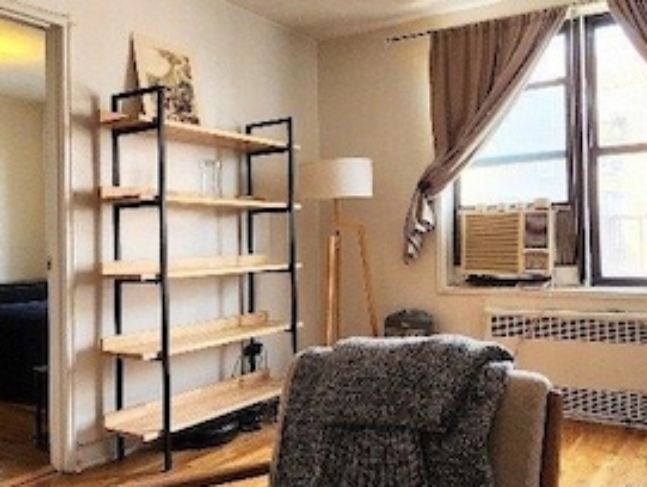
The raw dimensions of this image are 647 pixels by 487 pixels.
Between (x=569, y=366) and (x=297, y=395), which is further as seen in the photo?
(x=569, y=366)

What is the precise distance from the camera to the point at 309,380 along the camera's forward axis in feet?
5.03

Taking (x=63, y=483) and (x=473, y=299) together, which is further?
(x=473, y=299)

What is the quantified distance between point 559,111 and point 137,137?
2508 mm

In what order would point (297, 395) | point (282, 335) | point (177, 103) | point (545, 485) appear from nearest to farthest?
1. point (545, 485)
2. point (297, 395)
3. point (177, 103)
4. point (282, 335)

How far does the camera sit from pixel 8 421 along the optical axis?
4.23 meters

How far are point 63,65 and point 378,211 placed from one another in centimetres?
227

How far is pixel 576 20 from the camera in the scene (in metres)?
3.96

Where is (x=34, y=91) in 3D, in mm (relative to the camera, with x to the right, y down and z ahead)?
(-2786, -1476, 6513)

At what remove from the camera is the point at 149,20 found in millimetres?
3701

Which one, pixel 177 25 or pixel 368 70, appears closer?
pixel 177 25

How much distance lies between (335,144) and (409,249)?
3.26 feet

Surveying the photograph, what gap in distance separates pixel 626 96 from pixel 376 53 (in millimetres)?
1714

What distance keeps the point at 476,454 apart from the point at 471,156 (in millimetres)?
3139

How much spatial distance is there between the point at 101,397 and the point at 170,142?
4.67ft

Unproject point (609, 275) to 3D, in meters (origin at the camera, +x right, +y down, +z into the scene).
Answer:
(1.72, 0.19, 3.93)

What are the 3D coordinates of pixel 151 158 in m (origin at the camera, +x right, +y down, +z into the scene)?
(-0.94, -0.47, 3.70)

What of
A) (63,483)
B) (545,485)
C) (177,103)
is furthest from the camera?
(177,103)

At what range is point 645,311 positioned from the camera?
145 inches

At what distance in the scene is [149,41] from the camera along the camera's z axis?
367 centimetres

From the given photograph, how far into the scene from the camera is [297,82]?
4.80 metres

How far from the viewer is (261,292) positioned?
4.50m

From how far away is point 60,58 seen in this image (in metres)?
3.26
